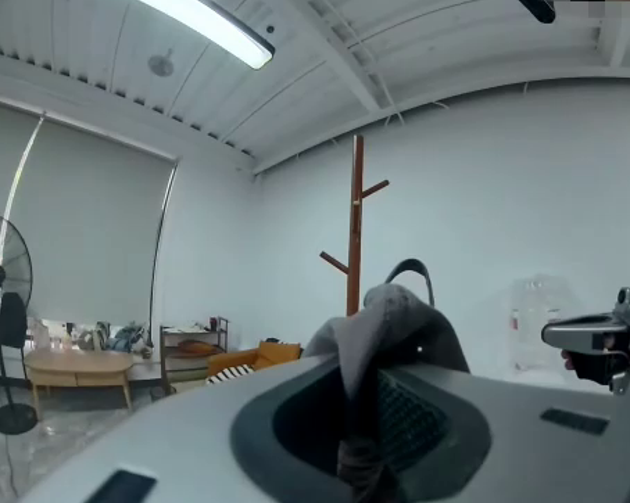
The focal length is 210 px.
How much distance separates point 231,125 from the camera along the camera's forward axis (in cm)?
207.9

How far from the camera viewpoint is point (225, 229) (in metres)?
2.47

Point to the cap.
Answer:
(383, 344)

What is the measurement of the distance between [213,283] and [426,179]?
92.51 inches

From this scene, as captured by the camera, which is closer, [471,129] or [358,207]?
[358,207]

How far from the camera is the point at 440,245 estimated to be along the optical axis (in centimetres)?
117.3

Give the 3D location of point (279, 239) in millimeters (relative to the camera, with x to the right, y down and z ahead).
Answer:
(-386, -136, 2289)

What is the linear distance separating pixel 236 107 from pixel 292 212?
1211 mm

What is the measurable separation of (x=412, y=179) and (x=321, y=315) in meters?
1.31

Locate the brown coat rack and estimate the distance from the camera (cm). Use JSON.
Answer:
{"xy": [355, 227], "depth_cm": 52.0}

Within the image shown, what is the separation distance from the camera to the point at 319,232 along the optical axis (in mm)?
1910

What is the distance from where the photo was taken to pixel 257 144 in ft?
7.96

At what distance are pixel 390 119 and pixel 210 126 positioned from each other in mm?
1929

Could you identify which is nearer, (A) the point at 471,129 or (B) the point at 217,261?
(A) the point at 471,129

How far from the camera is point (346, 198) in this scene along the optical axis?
70.08 inches

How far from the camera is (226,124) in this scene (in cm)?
206.1

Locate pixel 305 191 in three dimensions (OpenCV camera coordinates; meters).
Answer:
(-0.102, -0.623, 2.158)

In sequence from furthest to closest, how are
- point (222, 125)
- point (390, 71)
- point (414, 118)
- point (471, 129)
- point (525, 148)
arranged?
1. point (222, 125)
2. point (414, 118)
3. point (390, 71)
4. point (471, 129)
5. point (525, 148)

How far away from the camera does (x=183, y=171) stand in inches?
85.08
